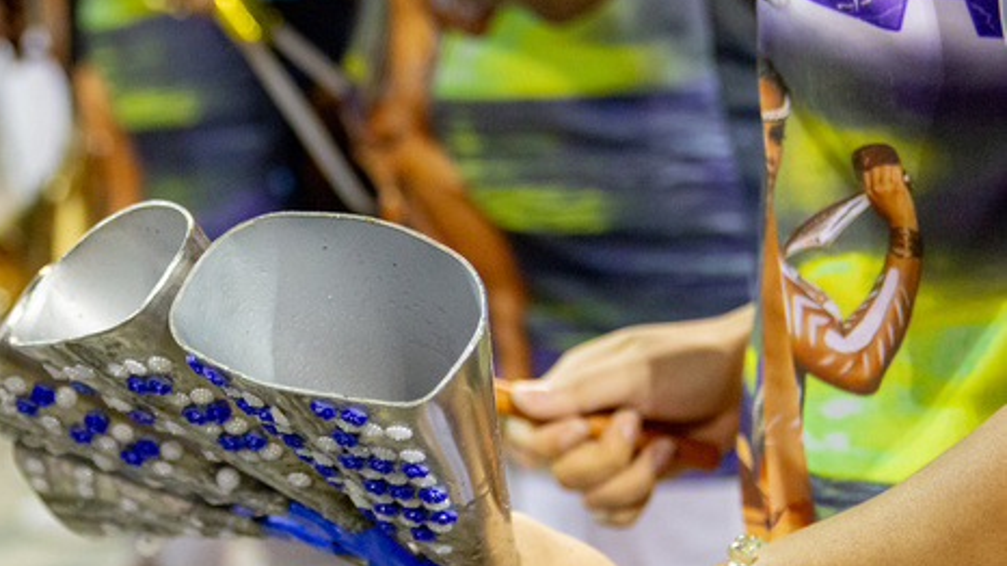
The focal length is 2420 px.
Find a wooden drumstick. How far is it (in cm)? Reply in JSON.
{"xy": [647, 435], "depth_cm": 115.1}
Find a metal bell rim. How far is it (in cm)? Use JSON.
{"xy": [338, 223], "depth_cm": 89.7}
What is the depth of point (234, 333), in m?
0.90
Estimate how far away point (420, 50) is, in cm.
147.3
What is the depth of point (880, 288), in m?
0.95
